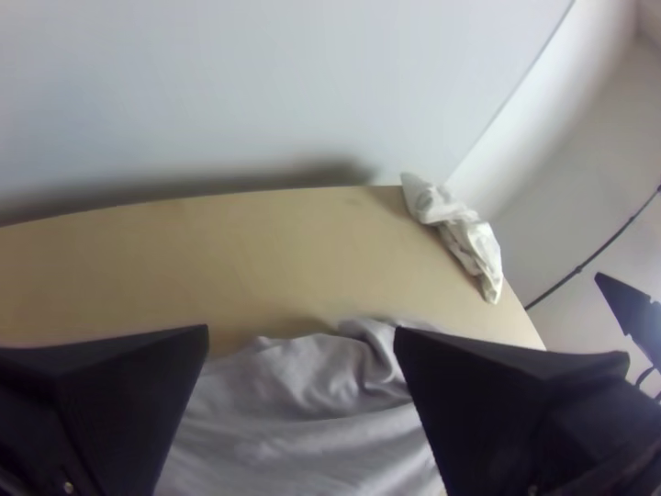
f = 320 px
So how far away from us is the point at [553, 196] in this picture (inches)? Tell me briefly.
The depth of the point at [553, 196] is 56 in.
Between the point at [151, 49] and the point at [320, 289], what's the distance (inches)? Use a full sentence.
distance from the point at [151, 49] to the point at [320, 289] is roughly 16 in
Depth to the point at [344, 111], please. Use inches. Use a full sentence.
Along the camera's viewing axis, the point at [344, 111] is 23 in out.
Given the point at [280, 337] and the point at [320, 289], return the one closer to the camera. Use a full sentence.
Of the two, the point at [280, 337] and the point at [320, 289], the one nearest the camera is the point at [280, 337].
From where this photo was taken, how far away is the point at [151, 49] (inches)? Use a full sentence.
The distance from the camera to the point at [151, 49] is 12 in.
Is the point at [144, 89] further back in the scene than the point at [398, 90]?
No
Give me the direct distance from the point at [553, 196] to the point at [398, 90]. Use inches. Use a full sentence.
A straight line from the point at [553, 196] to the point at [398, 90] would be 54 in long.
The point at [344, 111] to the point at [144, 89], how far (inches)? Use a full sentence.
The actual distance between the point at [344, 111] and the point at [144, 89] is close to 15 in.
